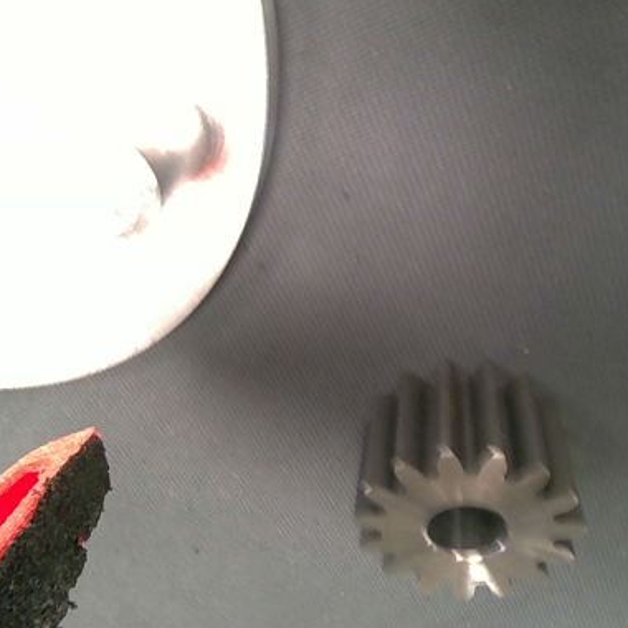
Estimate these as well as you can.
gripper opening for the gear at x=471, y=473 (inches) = 1.6
